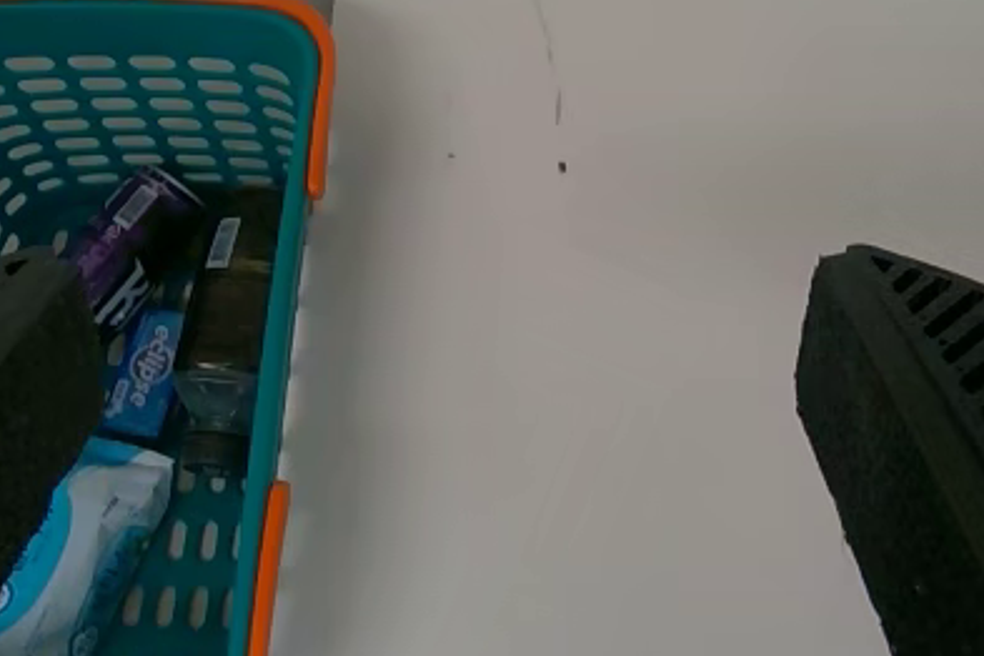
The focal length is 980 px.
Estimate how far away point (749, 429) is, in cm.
44.2
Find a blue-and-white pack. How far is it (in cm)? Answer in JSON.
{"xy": [48, 617], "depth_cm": 48.3}
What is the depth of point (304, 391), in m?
0.45
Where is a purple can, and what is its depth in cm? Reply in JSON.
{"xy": [148, 219], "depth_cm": 57.6}
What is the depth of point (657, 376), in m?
0.45
